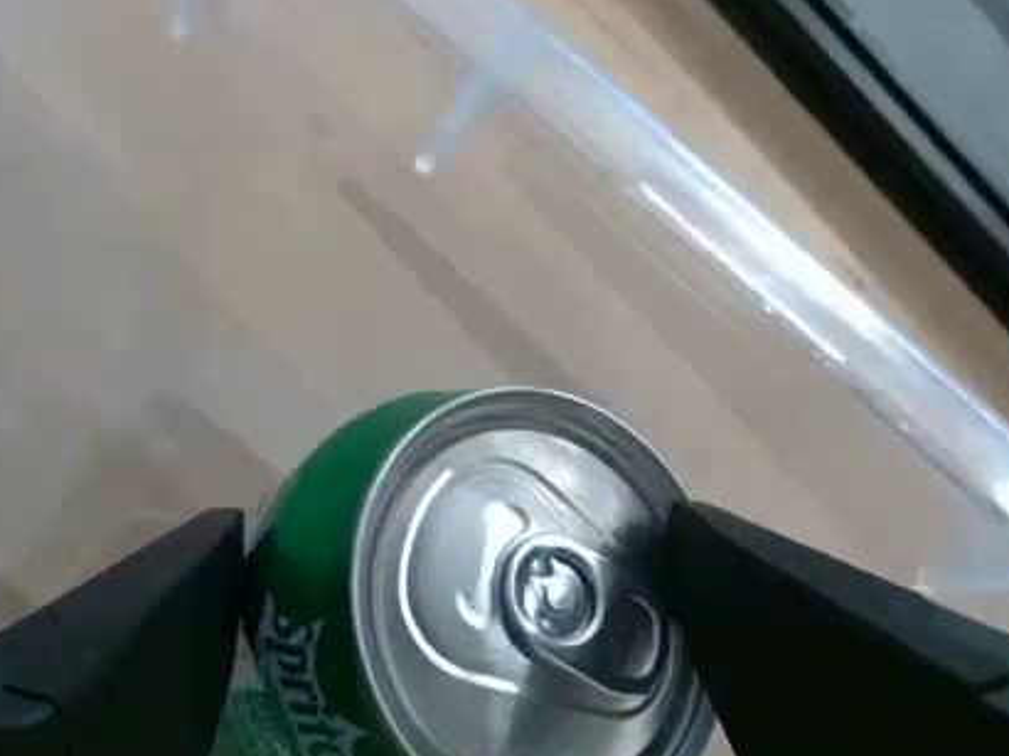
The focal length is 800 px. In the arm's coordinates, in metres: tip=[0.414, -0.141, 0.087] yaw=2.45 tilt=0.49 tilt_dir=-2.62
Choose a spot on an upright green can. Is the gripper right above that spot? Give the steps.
Upright green can: pixel (466, 609)
Where the gripper would land: (467, 537)
Offset right in the image: about -0.005 m
Offset up in the image: about -0.007 m
Image right, in the arm's axes = (cos(yaw), sin(yaw)) = (cos(2.45), sin(2.45)) = (-0.770, 0.638)
Image up, in the arm's axes = (-sin(yaw), cos(yaw)) = (-0.638, -0.770)
Move = offset right * image right + offset up * image up = -0.005 * (-0.770, 0.638) + (-0.007) * (-0.638, -0.770) = (0.008, 0.002) m
New position = tip + move = (0.414, -0.141) + (0.008, 0.002) = (0.422, -0.139) m
Distance to move = sqrt(0.008^2 + 0.002^2) = 0.008 m
Lined up (within 0.02 m)? 0.008 < 0.02, so yes
